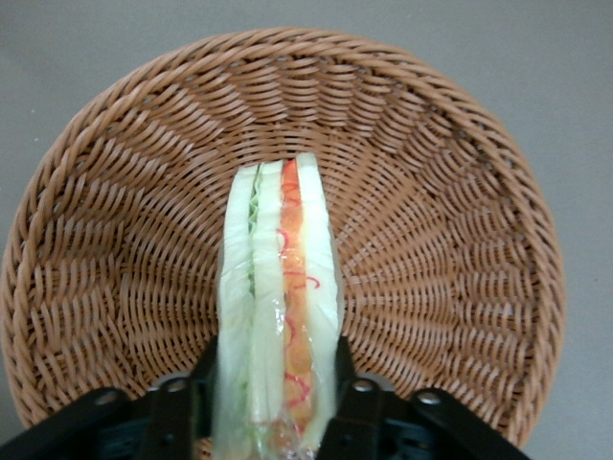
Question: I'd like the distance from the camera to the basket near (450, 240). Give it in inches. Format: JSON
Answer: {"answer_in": 9.3}

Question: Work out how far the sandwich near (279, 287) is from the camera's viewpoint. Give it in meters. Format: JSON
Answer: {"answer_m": 0.144}

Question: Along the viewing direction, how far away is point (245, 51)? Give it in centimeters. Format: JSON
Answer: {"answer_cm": 17.9}

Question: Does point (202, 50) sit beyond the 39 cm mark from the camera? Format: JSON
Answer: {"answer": false}

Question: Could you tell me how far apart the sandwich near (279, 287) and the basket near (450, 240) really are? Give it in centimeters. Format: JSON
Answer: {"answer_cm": 13.9}

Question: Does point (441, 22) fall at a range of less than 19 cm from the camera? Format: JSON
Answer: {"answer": false}

